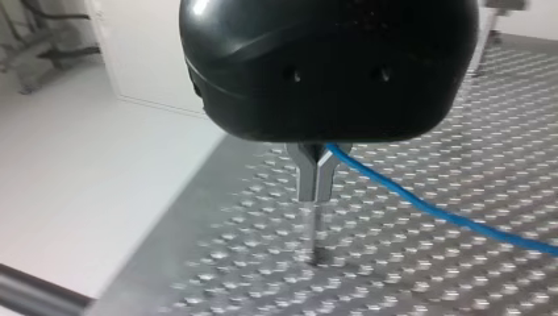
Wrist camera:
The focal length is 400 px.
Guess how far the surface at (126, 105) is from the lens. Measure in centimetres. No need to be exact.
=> 171 centimetres
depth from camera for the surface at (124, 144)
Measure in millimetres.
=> 1520 millimetres
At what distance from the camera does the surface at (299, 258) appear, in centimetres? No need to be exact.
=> 31 centimetres
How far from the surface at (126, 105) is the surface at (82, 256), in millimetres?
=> 761 millimetres
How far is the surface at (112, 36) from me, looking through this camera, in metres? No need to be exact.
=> 1.53 metres
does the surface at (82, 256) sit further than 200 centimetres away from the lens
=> no
